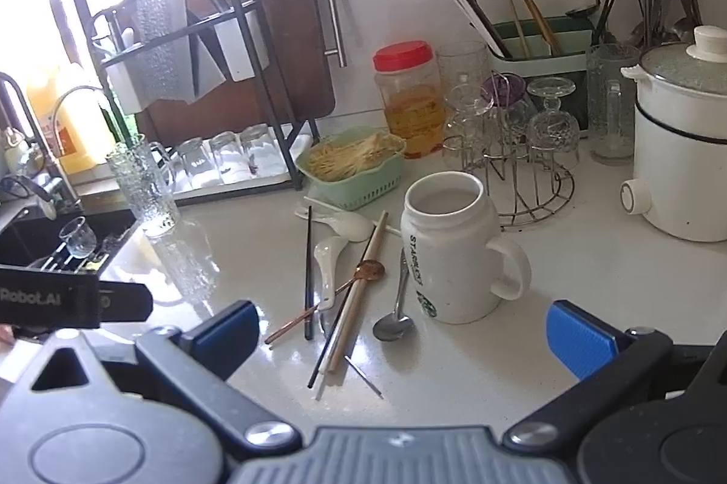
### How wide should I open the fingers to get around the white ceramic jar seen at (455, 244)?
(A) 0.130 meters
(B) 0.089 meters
(B)

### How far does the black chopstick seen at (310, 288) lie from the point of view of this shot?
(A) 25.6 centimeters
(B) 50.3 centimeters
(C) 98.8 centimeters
(B)

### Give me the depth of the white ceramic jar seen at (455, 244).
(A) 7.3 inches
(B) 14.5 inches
(B)

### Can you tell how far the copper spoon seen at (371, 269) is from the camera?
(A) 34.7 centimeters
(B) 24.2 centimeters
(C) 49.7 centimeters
(C)

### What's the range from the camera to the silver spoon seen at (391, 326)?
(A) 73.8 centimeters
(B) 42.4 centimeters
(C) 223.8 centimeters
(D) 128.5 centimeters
(B)

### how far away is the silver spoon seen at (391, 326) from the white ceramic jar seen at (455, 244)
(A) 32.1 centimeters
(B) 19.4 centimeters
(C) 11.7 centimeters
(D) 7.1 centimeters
(C)

